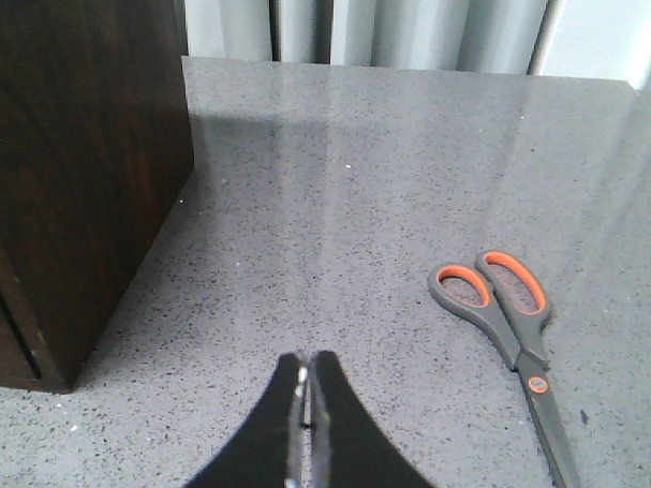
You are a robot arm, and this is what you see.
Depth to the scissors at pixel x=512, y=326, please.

34.6 cm

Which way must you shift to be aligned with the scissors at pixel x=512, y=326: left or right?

Right

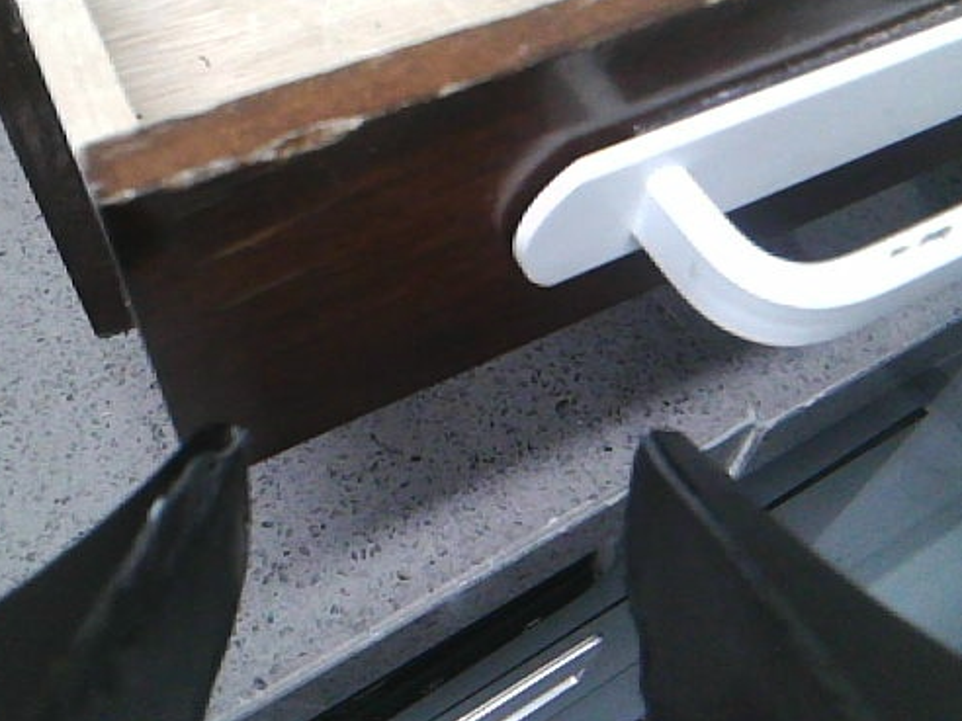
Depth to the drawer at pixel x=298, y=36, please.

25.6 cm

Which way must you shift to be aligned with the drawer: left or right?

Left

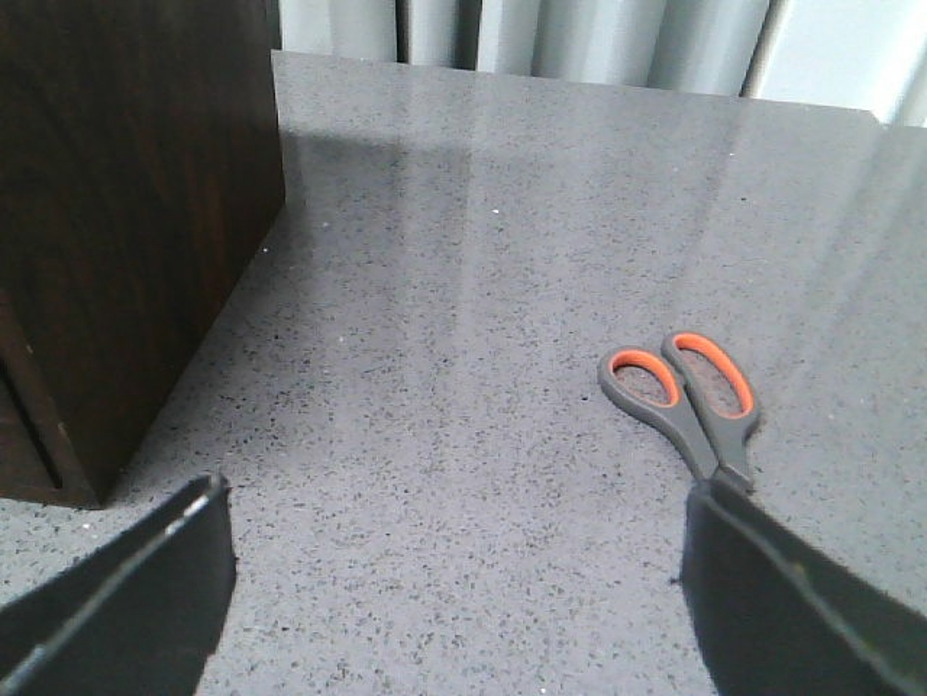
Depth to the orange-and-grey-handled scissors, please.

34.7 cm

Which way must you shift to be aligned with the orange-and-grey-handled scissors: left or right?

Right

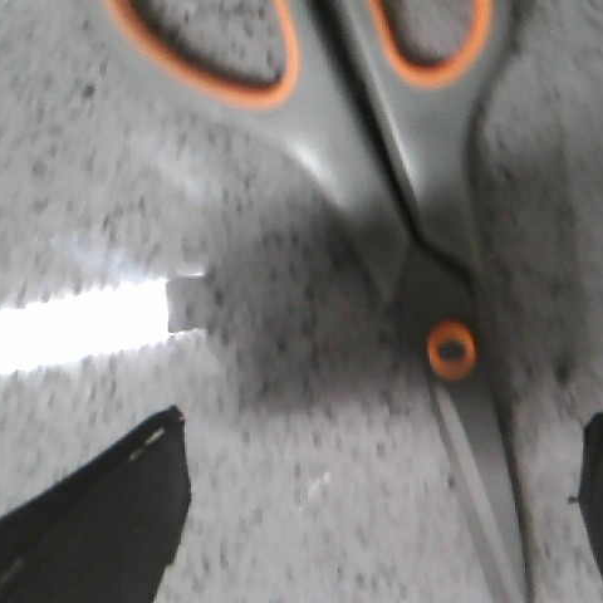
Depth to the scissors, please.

13.0 cm

